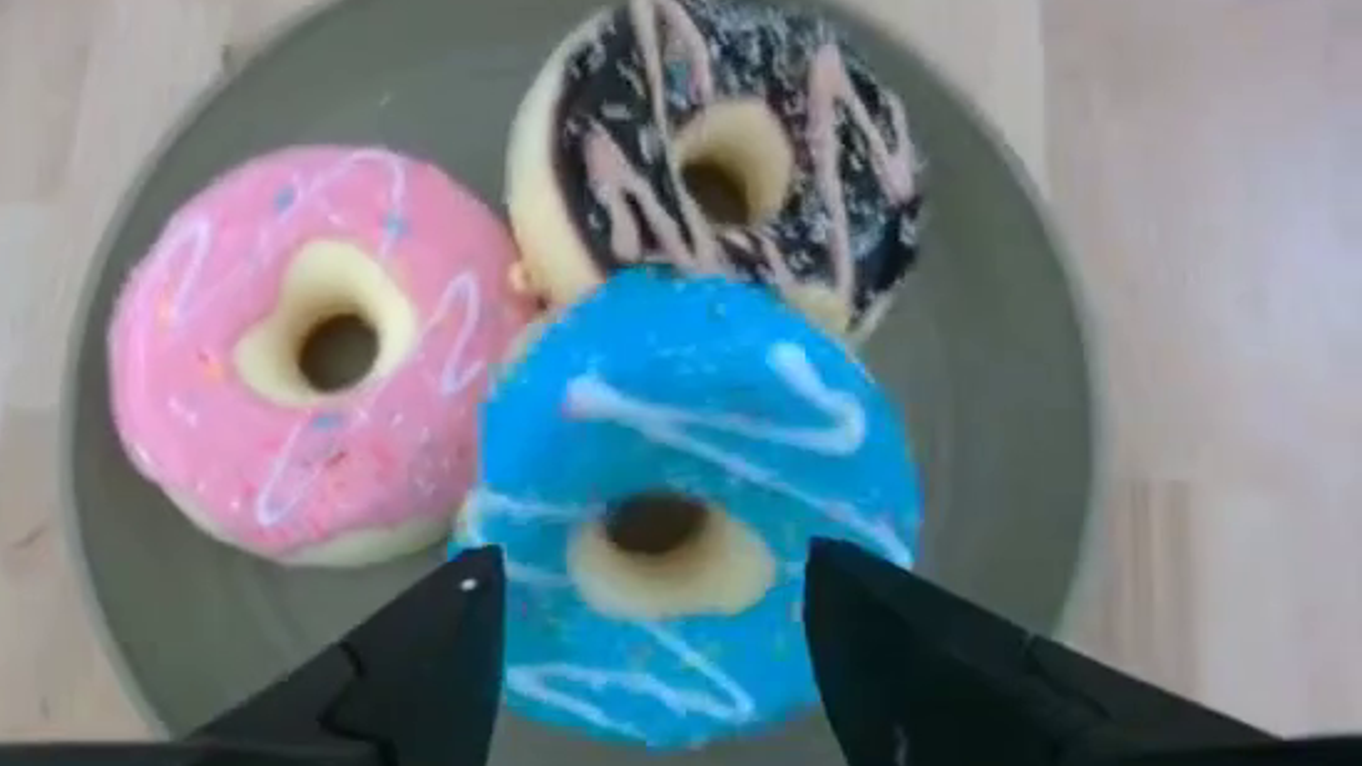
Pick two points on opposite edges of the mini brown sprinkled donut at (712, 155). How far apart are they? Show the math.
Real size ≈ 7.8 cm
Opposite edges: (513, 131), (918, 177)
Size in the image = √((918 − 513)² + (177 − 131)²) = 408 px
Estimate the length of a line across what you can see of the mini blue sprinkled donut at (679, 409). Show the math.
Real size ≈ 7.3 cm
Opposite edges: (639, 743), (743, 285)
Size in the image = √((743 − 639)² + (743 − 285)²) = 470 px
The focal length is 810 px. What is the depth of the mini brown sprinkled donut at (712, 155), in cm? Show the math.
Distance from the camera = focal length × real size / size in the image = 810 × 7.8 / 408 = 15.5 cm
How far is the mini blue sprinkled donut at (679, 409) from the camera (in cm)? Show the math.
Distance from the camera = focal length × real size / size in the image = 810 × 7.3 / 470 = 12.6 cm
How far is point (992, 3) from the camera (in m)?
0.20
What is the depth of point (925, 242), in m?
0.17
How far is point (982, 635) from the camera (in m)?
0.08
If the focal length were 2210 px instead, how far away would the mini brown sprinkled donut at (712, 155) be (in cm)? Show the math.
Distance from the camera = focal length × real size / size in the image = 2210 × 7.8 / 408 = 42.2 cm
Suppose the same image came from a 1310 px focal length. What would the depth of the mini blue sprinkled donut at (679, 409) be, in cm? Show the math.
Distance from the camera = focal length × real size / size in the image = 1310 × 7.3 / 470 = 20.3 cm
